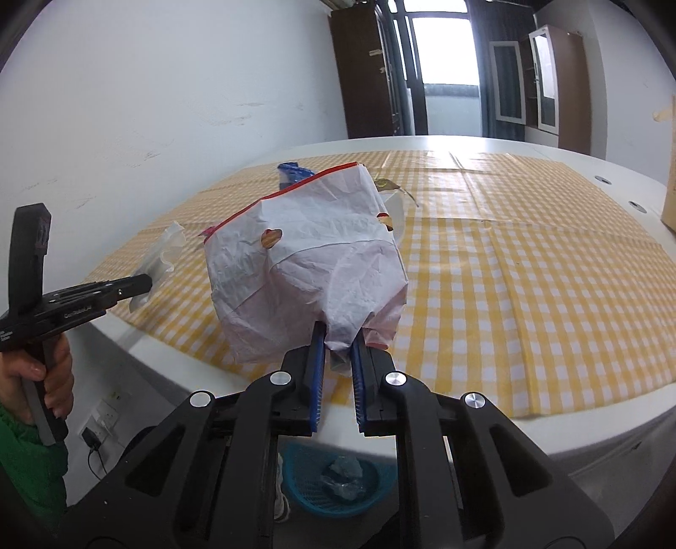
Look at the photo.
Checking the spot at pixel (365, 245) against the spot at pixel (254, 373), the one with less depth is the spot at pixel (365, 245).
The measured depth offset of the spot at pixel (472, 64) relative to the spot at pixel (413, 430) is 7.2 feet.
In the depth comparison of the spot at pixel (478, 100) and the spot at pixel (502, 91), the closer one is the spot at pixel (502, 91).
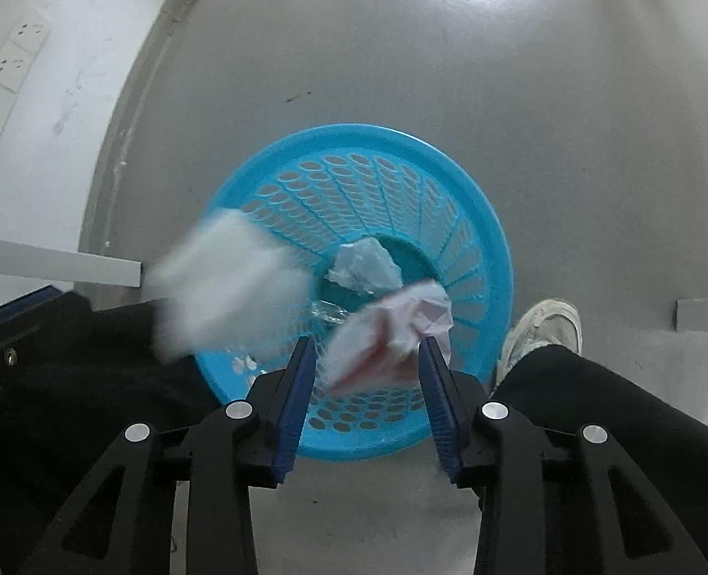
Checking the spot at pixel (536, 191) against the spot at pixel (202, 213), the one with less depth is the spot at pixel (536, 191).
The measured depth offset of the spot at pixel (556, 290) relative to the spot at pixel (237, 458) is 1.2 feet.
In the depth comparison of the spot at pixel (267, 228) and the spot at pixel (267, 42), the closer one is the spot at pixel (267, 228).
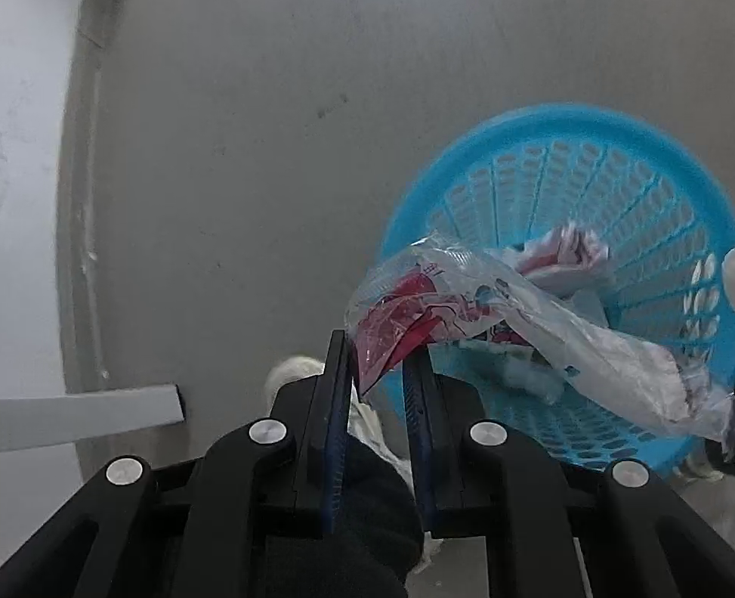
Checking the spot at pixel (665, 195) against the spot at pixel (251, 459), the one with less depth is the spot at pixel (251, 459).
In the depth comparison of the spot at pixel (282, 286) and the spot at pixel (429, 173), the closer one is the spot at pixel (429, 173).
